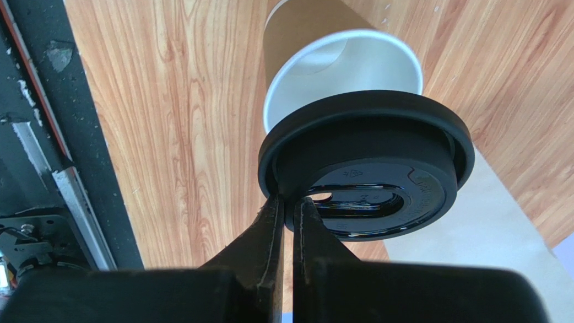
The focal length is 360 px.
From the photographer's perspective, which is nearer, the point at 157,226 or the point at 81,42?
the point at 81,42

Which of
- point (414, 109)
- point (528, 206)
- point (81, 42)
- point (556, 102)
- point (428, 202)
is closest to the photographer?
point (414, 109)

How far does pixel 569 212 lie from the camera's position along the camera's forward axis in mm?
558

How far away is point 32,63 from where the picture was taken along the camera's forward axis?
249mm

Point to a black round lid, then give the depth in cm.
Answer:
(366, 165), 12.2 cm

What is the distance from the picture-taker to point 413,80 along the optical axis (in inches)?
7.41

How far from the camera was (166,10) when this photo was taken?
226 mm

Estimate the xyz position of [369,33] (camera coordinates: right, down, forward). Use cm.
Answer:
(3.8, -5.9, 16.3)

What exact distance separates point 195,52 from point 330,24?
0.115 metres

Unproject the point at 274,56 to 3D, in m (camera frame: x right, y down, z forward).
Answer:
(-0.007, -0.056, 0.190)

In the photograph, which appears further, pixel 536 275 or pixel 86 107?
pixel 86 107

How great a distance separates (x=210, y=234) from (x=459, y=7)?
33.3 centimetres

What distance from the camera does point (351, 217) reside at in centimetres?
15.2

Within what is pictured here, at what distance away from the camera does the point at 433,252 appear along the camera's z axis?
0.950 ft

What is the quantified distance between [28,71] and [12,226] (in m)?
0.174

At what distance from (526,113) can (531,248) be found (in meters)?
0.177

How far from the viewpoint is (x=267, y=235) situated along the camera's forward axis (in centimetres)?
9.5

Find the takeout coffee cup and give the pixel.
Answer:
(329, 53)

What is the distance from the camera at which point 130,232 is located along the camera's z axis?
1.329 feet
